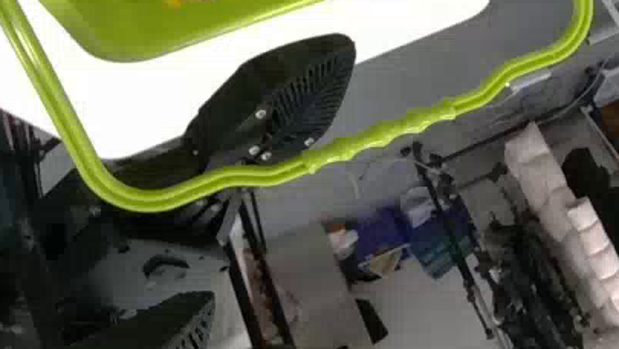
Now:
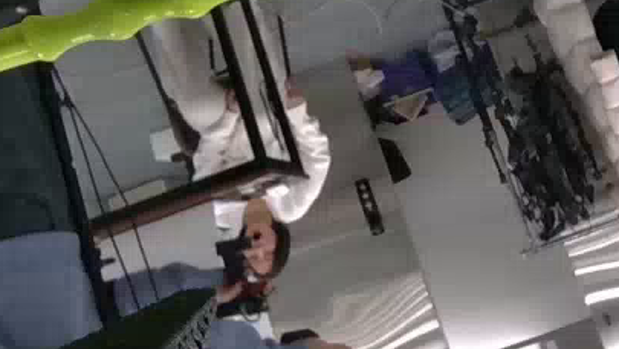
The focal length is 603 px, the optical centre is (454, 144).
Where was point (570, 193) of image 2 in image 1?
[561, 345]
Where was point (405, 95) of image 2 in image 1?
[380, 253]
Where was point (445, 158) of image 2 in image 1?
[422, 314]
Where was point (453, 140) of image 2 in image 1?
[431, 296]
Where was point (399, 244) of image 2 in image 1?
out of view
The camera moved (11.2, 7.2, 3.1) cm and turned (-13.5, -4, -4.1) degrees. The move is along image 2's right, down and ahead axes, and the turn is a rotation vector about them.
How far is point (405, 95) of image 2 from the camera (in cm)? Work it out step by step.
Match in image 1: (380, 253)
Lens distortion: small
Without the rotation = (380, 253) rotated by (13.5, 4, 4.1) degrees = (421, 106)
Shift in x = 421 - 405 = 16 px
Pixels from centre = 421 - 454 = -33 px
Depth = (focal length * move right - pixels from centre * move ahead) / shift = (603 * 11.2 - (-33) * 3.1) / 16 = (6753.6 - (-102.3)) / 16 = 6855.9 / 16 = 428.5 cm
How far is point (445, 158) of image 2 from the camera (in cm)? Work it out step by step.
Match in image 1: (422, 314)
Lens distortion: small
Without the rotation = (422, 314) rotated by (13.5, 4, 4.1) degrees = (458, 166)
Shift in x = 458 - 445 = 13 px
Pixels from centre = 458 - 454 = 4 px
Depth = (focal length * move right - pixels from centre * move ahead) / shift = (603 * 11.2 - 4 * 3.1) / 13 = (6753.6 - 12.4) / 13 = 6741.2 / 13 = 518.6 cm
